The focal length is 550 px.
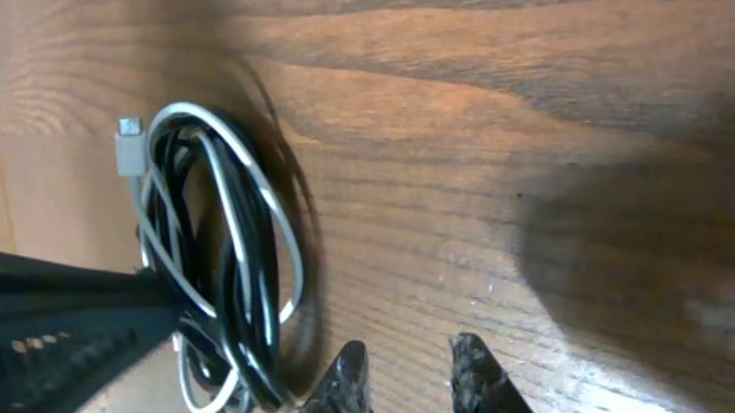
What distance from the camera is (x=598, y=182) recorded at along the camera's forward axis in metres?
0.090

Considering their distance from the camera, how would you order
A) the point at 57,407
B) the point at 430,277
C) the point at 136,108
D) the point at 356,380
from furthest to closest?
the point at 136,108 → the point at 57,407 → the point at 430,277 → the point at 356,380

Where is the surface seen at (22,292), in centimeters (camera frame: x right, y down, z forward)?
(-11.4, 2.8, 18.6)

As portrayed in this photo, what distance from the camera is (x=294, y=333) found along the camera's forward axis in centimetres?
18.5

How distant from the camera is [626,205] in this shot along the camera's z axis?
8.7cm

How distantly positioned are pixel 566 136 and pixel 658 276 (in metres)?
0.028

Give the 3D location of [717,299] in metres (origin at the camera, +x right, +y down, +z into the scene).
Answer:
(0.052, 0.014, 0.078)

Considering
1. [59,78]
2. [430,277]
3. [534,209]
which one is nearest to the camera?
[534,209]

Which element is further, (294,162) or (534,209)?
(294,162)

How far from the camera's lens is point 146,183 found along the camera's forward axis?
0.721 feet

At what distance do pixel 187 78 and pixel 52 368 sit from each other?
115mm

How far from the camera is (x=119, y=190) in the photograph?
0.329m

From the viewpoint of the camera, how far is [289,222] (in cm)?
17.5

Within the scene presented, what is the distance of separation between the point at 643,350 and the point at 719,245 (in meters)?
0.022

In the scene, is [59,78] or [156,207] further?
[59,78]

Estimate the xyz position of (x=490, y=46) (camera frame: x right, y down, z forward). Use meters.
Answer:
(0.024, -0.031, 0.103)

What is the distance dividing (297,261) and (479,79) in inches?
3.43

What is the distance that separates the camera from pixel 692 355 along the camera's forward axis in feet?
0.270

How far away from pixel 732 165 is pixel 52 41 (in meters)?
0.450

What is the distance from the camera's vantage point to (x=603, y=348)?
0.310ft

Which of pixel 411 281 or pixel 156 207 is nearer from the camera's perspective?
pixel 411 281

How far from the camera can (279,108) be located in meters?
0.168

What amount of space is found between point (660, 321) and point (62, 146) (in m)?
0.464
